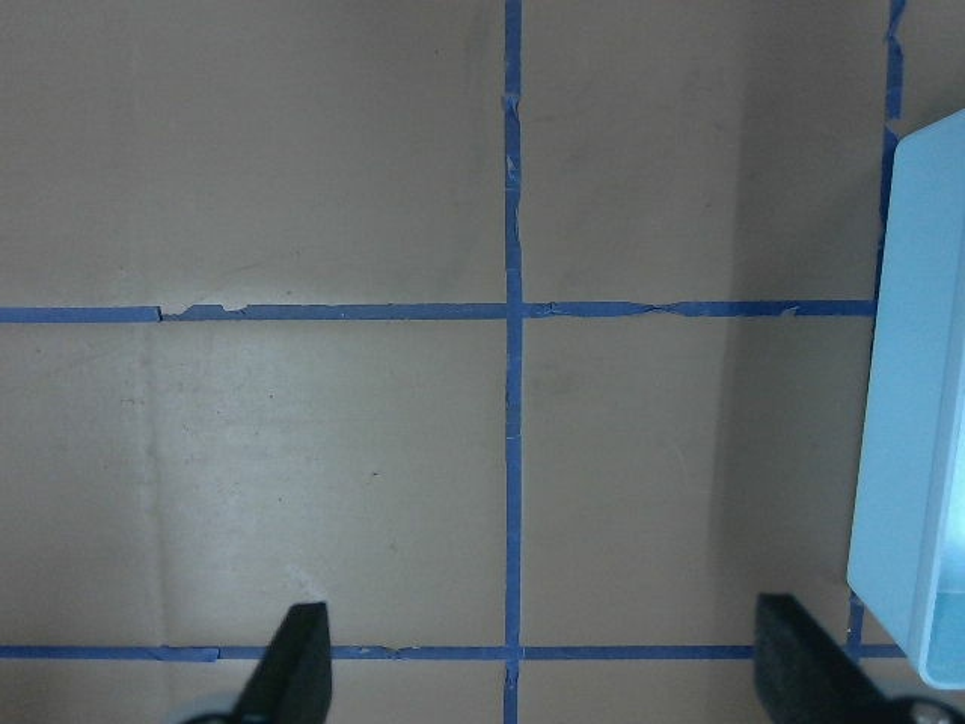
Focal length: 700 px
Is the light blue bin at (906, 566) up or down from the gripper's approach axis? Down
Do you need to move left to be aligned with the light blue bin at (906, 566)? No
